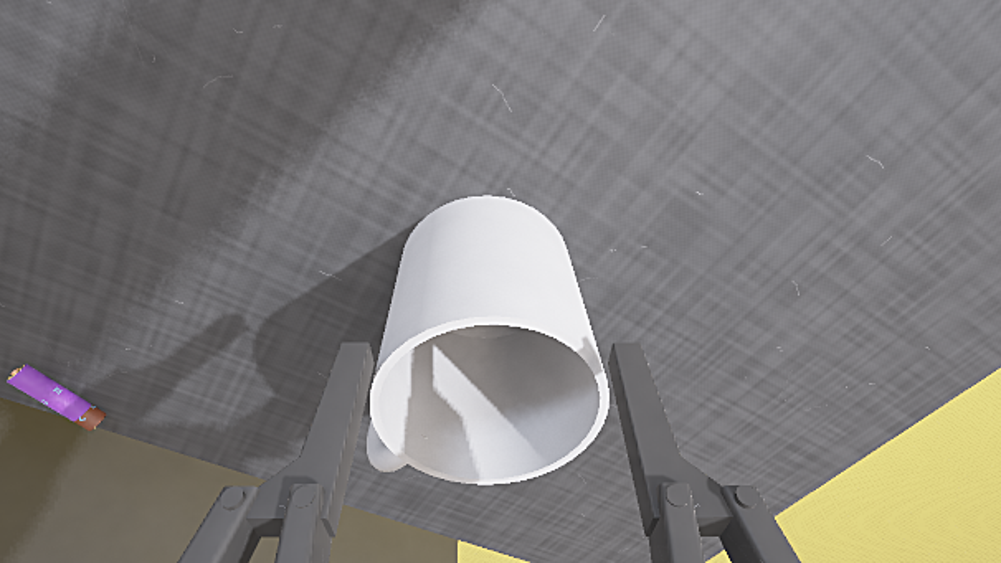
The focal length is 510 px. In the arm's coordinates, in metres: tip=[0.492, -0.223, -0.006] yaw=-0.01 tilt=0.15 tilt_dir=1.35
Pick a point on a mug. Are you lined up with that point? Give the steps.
Mug: at (486, 373)
Spot straight below the gripper: (485, 224)
Error right in the picture ≈ 0.000 m
Error up in the picture ≈ -0.063 m
Picture right, in the arm's axes = (cos(yaw), sin(yaw)) = (cos(-0.01), sin(-0.01)) = (1.000, -0.010)
Picture up, in the arm's axes = (-sin(yaw), cos(yaw)) = (0.010, 1.000)
Move = error right · picture right + error up · picture up = 0.000 · (1.000, -0.010) + (-0.063) · (0.010, 1.000) = (-0.001, -0.063) m
Target = tip + move = (0.492, -0.223) + (-0.001, -0.063) = (0.491, -0.286) m
Distance to move = √((-0.001)² + (-0.063)²) = 0.063 m
Lined up (within 0.02 m)? 0.063 ≥ 0.02, so no
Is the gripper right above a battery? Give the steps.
Battery: at (56, 397)
Spot straight below the gripper: (485, 224)
Error right in the picture ≈ -0.215 m
Error up in the picture ≈ -0.092 m
Picture right, in the arm's axes = (cos(yaw), sin(yaw)) = (cos(-0.01), sin(-0.01)) = (1.000, -0.010)
Picture up, in the arm's axes = (-sin(yaw), cos(yaw)) = (0.010, 1.000)
Move = error right · picture right + error up · picture up = -0.215 · (1.000, -0.010) + (-0.092) · (0.010, 1.000) = (-0.216, -0.090) m
Target = tip + move = (0.492, -0.223) + (-0.216, -0.090) = (0.276, -0.313) m
Distance to move = √((-0.216)² + (-0.090)²) = 0.234 m
Lined up (within 0.02 m)? 0.234 ≥ 0.02, so no
